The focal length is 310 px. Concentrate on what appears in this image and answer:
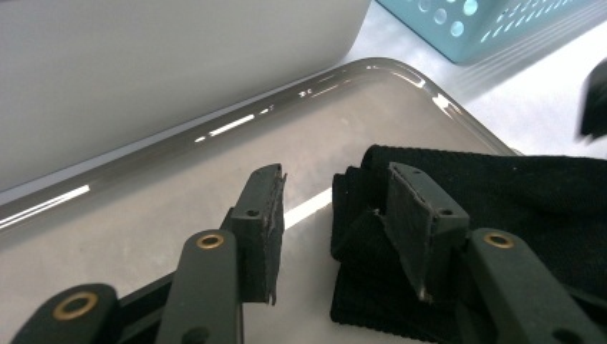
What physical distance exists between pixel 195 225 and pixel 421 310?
9.2 centimetres

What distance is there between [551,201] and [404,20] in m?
0.177

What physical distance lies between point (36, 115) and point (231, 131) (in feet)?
0.248

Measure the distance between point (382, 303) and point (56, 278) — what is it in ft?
0.381

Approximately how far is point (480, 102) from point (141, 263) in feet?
0.701

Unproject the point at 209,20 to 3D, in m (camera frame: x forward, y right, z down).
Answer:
(0.113, -0.034, -0.055)

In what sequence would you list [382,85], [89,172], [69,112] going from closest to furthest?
[69,112] < [89,172] < [382,85]

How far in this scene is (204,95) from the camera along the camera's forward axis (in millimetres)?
144

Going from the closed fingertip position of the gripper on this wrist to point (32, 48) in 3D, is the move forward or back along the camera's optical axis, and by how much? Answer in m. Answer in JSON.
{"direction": "back", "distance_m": 0.026}

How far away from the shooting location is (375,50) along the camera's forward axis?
0.215 m

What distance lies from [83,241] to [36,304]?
0.024 meters

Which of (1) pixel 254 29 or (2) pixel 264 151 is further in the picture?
(2) pixel 264 151

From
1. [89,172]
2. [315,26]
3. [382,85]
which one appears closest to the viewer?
[89,172]

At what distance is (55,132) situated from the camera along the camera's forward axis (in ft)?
0.370

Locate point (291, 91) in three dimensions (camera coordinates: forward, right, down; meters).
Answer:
(0.174, -0.006, -0.045)

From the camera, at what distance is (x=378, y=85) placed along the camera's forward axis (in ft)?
0.628

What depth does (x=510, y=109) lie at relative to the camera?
8.02 inches

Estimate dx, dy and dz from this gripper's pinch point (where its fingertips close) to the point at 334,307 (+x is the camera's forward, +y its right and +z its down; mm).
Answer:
(4, 1, 44)

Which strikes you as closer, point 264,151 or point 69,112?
point 69,112

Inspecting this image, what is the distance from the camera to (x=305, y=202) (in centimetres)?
14.2

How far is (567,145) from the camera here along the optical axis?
0.193 m

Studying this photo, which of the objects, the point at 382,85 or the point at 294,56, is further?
the point at 382,85

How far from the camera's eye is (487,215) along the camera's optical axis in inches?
4.30

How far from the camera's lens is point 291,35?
0.147m

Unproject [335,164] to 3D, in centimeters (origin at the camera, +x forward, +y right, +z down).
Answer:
(15.6, 1.7, -0.4)

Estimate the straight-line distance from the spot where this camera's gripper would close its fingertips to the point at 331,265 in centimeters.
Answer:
3.6

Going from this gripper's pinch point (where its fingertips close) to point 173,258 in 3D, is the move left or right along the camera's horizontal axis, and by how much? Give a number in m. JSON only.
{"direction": "left", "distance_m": 0.061}
